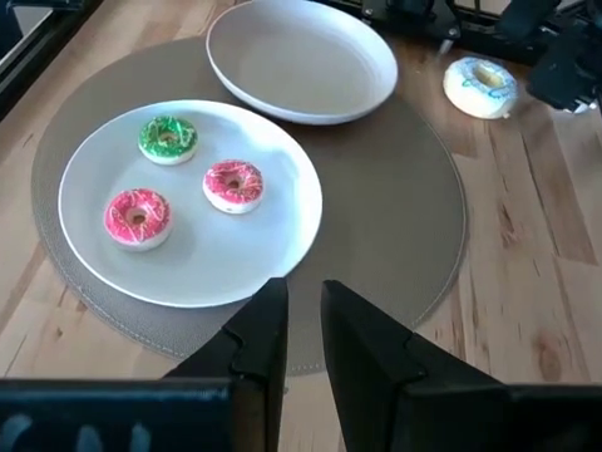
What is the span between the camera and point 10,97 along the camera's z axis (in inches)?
14.03

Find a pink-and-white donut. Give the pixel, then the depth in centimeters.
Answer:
[235,185], 33.3 centimeters

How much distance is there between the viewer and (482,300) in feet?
1.12

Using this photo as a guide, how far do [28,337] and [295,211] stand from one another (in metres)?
0.21

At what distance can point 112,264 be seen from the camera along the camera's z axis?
0.928 ft

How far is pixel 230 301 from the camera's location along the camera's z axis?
0.28m

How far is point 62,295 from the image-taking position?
274 mm

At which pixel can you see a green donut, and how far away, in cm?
[168, 138], 34.3 cm

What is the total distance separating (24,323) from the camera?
0.26m

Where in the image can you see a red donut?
(138, 216)

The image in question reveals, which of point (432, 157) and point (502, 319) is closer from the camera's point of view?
point (502, 319)

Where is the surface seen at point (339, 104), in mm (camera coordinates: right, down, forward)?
(39, -127, 431)

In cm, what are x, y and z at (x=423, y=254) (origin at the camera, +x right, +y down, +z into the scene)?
(10.4, 2.4, 35.4)

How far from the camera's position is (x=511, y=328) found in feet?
1.09

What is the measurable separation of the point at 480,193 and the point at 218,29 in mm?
324

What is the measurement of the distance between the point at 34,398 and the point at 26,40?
0.48 metres

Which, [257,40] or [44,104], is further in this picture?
[257,40]

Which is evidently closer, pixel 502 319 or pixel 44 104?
pixel 502 319

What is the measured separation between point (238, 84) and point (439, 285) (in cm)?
27.4

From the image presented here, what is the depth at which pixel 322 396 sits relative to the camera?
27.3 centimetres
